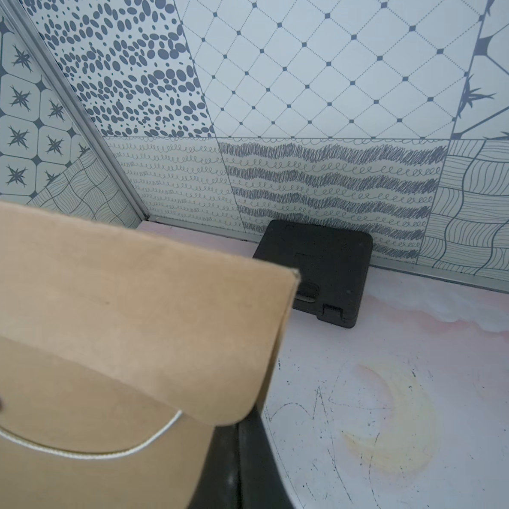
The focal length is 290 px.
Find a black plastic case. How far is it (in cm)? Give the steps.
Pixel: (330, 254)
Endpoints: (300, 310), (319, 225)
Size in pixels = √((319 − 300)² + (310 − 225)²) = 87 px
Physical size ≈ 18.3 cm
Depth = focal length × physical size ÷ size in pixels = 290 × 18.3 ÷ 87 = 61.0 cm
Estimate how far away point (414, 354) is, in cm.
49.5
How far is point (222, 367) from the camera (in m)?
0.077
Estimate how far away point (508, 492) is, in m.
0.367
